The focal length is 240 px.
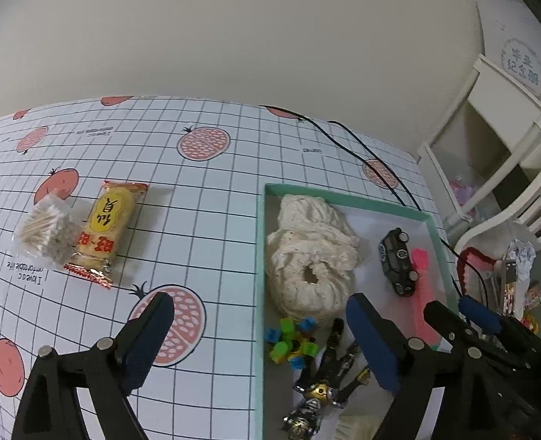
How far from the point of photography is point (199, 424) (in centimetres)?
12.2

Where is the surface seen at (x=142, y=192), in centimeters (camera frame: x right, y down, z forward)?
(-12.4, -2.8, 20.2)

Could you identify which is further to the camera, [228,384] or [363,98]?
[363,98]

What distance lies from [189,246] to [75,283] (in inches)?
4.68

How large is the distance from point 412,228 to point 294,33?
34.1 centimetres

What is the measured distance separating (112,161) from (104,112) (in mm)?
138

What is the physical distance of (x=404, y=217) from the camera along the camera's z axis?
270mm

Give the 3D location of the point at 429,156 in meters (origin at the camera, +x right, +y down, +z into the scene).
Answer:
(0.366, -0.150, 0.433)

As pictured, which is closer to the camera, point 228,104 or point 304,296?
point 304,296

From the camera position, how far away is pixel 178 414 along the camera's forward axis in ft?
0.400

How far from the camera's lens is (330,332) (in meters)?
0.177

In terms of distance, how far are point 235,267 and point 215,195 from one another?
0.269ft

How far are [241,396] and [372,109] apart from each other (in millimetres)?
492

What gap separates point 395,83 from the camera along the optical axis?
1.138ft

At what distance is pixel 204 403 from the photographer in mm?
133

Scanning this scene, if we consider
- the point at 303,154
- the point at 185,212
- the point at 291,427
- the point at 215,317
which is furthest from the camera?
the point at 303,154

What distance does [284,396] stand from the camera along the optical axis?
5.80 inches

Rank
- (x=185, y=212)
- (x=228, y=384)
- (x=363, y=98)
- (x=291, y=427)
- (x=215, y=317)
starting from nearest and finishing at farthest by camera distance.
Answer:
(x=291, y=427) → (x=228, y=384) → (x=215, y=317) → (x=185, y=212) → (x=363, y=98)

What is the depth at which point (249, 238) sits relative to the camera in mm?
221

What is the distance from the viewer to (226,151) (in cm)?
27.9

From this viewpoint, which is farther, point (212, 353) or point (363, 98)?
point (363, 98)

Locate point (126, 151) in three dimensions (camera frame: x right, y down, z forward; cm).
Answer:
(-17.9, -8.9, 24.6)

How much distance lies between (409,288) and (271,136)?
0.257 meters
